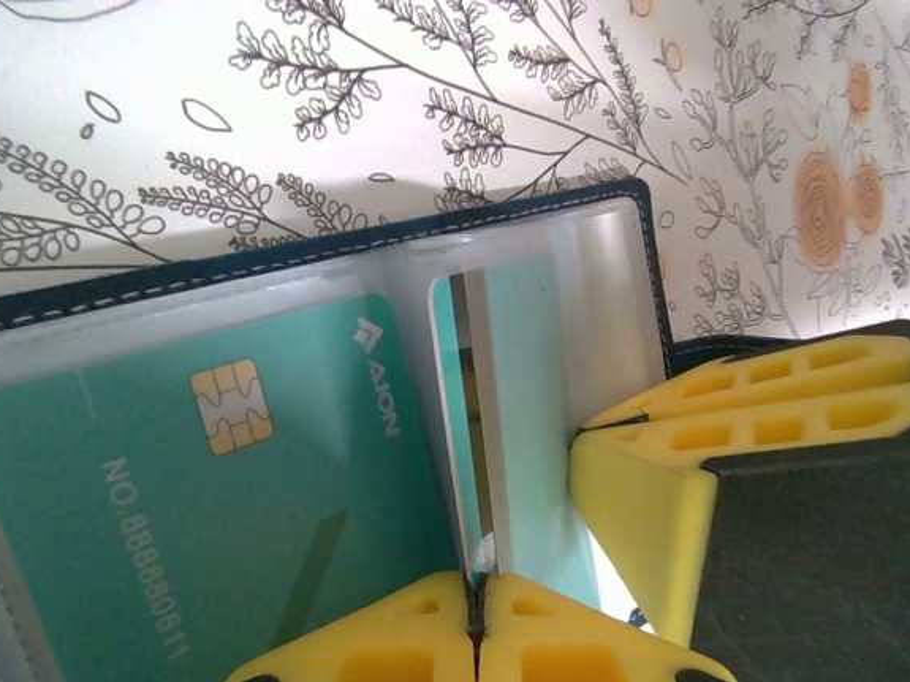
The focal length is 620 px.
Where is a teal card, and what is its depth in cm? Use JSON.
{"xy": [211, 494], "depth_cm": 8.2}
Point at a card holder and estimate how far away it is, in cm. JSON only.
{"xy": [140, 410], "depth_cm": 7.8}
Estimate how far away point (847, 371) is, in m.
0.11
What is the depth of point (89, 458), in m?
0.07
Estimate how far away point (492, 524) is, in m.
0.11
